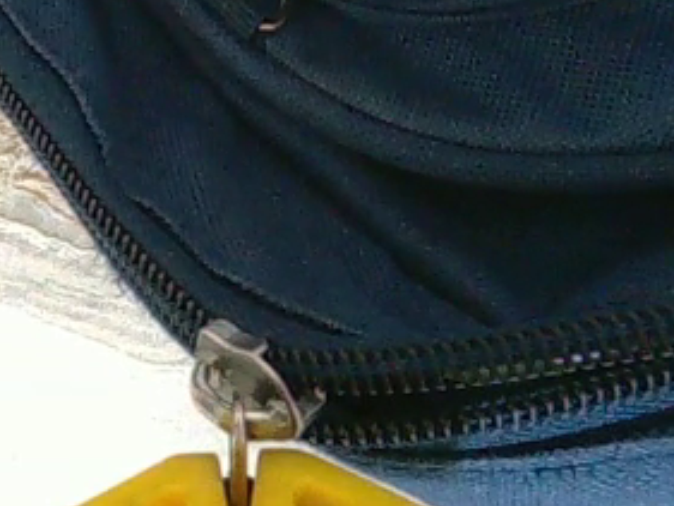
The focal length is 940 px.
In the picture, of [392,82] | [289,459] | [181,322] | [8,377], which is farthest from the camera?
[8,377]

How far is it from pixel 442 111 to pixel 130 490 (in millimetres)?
76

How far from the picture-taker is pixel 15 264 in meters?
0.18

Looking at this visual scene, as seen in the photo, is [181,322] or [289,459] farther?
[181,322]

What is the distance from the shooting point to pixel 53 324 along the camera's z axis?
181 millimetres

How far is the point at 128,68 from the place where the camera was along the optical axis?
132 millimetres

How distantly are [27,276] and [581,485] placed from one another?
0.11 metres

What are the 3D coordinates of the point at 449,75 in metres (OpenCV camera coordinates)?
(0.016, -0.026, 0.138)

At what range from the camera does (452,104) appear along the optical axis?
0.14 m

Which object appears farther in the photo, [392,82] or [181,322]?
[392,82]

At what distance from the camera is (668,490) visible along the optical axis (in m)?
0.12

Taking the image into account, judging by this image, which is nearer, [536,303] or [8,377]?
[536,303]

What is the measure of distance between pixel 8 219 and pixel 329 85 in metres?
0.08

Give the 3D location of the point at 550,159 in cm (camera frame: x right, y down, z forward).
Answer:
(3.0, -1.4, 13.8)

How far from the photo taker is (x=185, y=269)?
11.7 cm

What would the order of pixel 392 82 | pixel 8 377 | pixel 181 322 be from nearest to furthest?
pixel 181 322 < pixel 392 82 < pixel 8 377

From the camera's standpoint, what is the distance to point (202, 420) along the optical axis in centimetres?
17.7

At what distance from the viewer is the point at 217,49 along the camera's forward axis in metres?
0.14

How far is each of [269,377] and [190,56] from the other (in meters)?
0.06

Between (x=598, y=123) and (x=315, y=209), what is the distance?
0.138 ft

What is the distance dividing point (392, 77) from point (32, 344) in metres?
0.09

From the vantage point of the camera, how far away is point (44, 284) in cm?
18.2

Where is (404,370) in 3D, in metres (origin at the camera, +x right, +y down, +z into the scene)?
(0.007, 0.012, 0.099)
